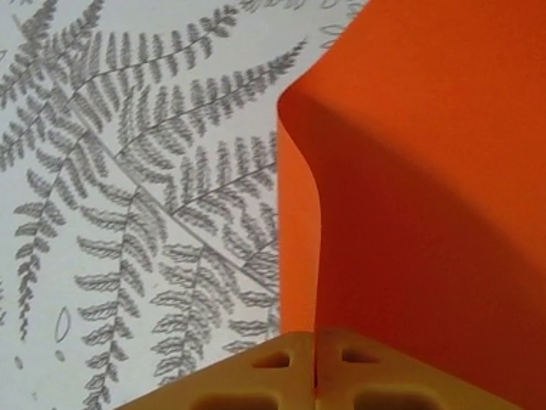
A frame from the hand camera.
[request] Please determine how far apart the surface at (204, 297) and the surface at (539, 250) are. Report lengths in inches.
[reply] 3 inches
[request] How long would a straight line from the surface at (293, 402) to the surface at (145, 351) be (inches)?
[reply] 3 inches
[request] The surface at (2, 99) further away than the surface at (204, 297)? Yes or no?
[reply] yes
